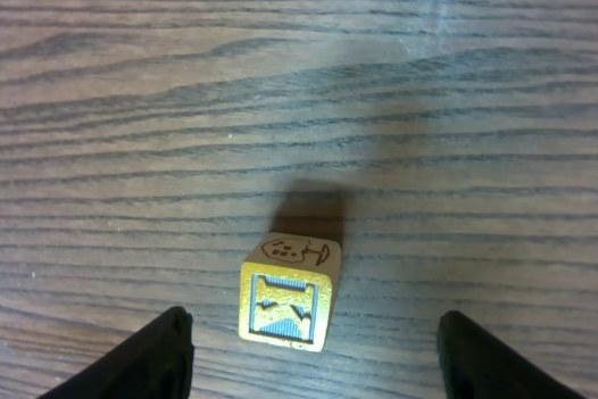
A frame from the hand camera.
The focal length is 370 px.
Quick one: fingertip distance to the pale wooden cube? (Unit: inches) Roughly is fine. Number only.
1
